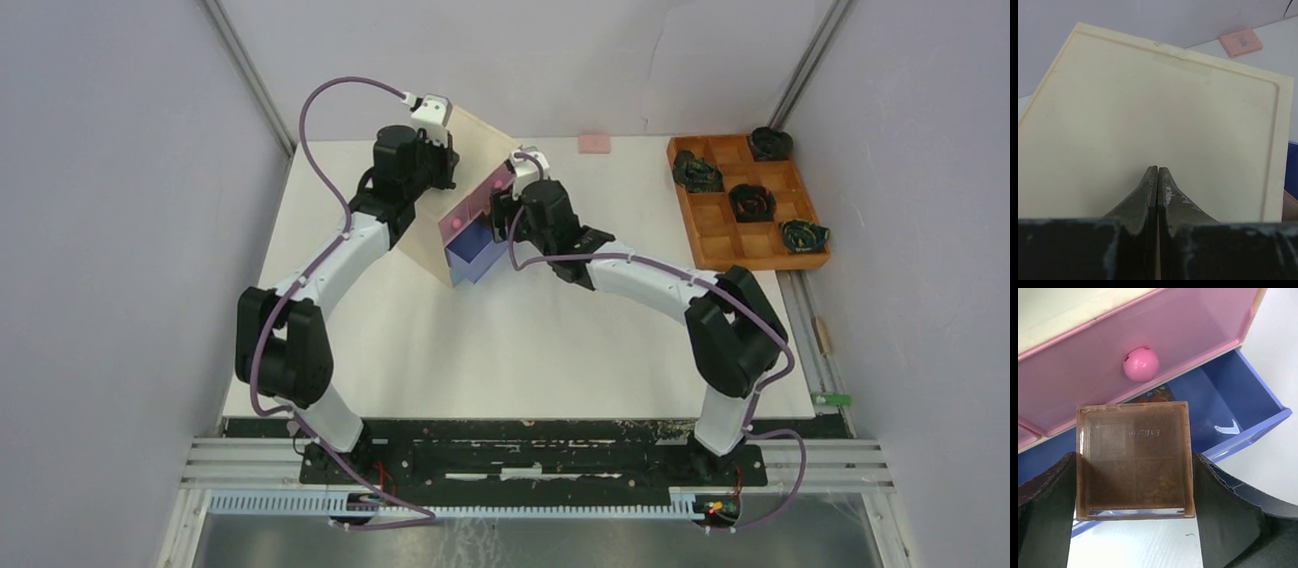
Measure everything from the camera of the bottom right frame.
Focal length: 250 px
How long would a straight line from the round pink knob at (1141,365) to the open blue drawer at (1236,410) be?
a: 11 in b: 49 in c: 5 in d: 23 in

c: 5 in

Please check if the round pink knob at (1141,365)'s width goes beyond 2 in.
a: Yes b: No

b: No

